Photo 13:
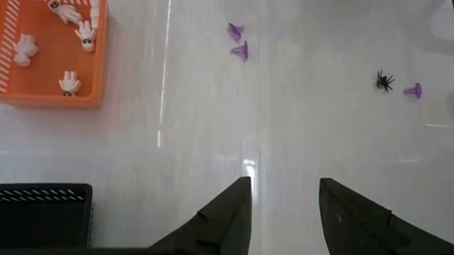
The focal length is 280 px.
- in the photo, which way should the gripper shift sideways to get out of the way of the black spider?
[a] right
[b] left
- b
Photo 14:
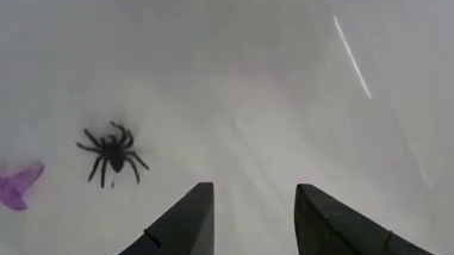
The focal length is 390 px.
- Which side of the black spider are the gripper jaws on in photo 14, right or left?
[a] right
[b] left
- a
